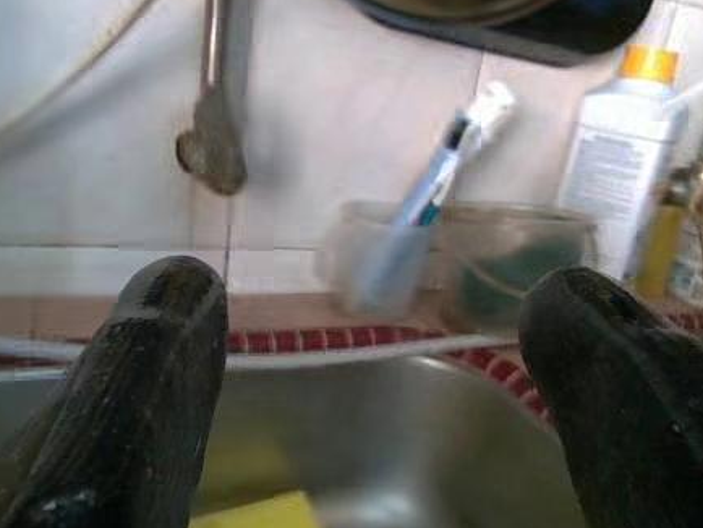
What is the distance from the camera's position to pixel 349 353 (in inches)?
17.70

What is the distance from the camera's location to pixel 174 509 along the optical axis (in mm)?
77

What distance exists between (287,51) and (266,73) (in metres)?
0.022

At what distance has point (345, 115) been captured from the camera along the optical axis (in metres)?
0.489

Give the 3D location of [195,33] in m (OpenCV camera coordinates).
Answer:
(-0.103, -0.152, 0.420)

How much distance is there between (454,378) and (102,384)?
42.3 cm

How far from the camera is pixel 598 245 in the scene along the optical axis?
1.730 ft

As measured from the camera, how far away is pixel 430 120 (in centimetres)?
52.0

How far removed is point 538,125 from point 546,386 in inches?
19.75

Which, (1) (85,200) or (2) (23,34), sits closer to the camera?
(2) (23,34)

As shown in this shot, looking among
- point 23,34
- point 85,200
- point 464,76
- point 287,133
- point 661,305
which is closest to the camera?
point 23,34

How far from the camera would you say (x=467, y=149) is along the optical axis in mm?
443

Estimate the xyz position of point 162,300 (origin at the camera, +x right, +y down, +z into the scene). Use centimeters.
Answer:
(-2.5, 0.5, 8.5)

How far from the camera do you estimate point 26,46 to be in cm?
38.5

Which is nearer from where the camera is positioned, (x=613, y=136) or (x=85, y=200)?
(x=85, y=200)

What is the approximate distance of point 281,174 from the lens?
48.5 cm

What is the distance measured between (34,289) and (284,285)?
18.2 centimetres

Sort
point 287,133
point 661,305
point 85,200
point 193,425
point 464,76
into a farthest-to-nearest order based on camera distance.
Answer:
point 661,305 → point 464,76 → point 287,133 → point 85,200 → point 193,425

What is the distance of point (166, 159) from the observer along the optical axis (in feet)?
1.458

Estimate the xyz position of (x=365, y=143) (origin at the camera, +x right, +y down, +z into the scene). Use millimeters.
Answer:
(10, -94, 504)

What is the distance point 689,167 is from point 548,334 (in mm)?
625

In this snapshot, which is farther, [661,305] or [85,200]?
[661,305]

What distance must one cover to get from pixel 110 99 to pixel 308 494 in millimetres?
313
